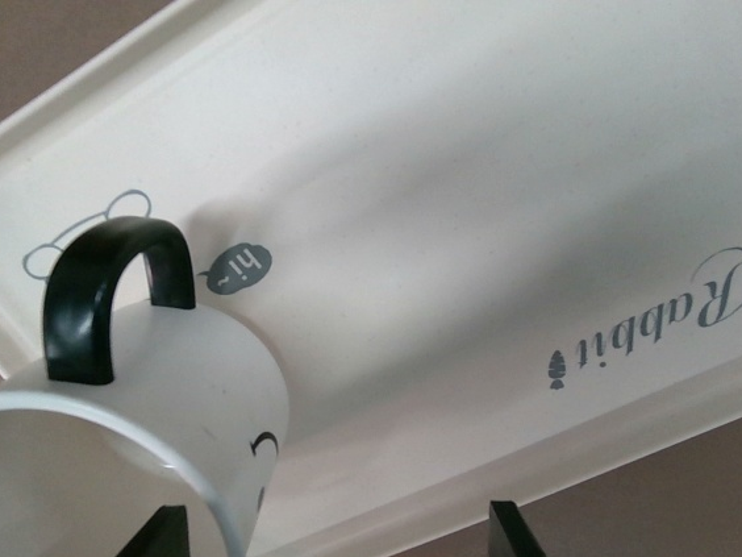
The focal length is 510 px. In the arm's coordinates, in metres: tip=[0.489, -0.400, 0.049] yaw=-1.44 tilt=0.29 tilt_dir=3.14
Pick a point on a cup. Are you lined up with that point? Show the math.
Cup: pixel (67, 454)
Going straight down, the gripper lands at: (354, 421)
Error right in the picture ≈ -0.101 m
Error up in the picture ≈ 0.008 m (as if seen from straight overhead; perspective puts the point's pixel below the landing spot)
Picture right, in the arm's axes = (cos(yaw), sin(yaw)) = (cos(-1.44), sin(-1.44)) = (0.130, -0.991)
Picture up, in the arm's axes = (-sin(yaw), cos(yaw)) = (0.991, 0.130)
Move = error right * picture right + error up * picture up = -0.101 * (0.130, -0.991) + 0.008 * (0.991, 0.130) = (-0.005, 0.101) m
Goal = tip + move = (0.489, -0.400) + (-0.005, 0.101) = (0.484, -0.299) m
Distance to move = sqrt((-0.005)^2 + 0.101^2) = 0.101 m
Lined up (within 0.02 m)? 0.101 >= 0.02, so no
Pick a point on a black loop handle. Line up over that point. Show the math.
Black loop handle: pixel (87, 273)
Going straight down, the gripper lands at: (354, 421)
Error right in the picture ≈ -0.059 m
Error up in the picture ≈ 0.084 m
Picture right, in the arm's axes = (cos(yaw), sin(yaw)) = (cos(-1.44), sin(-1.44)) = (0.130, -0.991)
Picture up, in the arm's axes = (-sin(yaw), cos(yaw)) = (0.991, 0.130)
Move = error right * picture right + error up * picture up = -0.059 * (0.130, -0.991) + 0.084 * (0.991, 0.130) = (0.076, 0.069) m
Goal = tip + move = (0.489, -0.400) + (0.076, 0.069) = (0.565, -0.331) m
Distance to move = sqrt(0.076^2 + 0.069^2) = 0.103 m
Lined up before the move (within 0.02 m)? 0.103 >= 0.02, so no
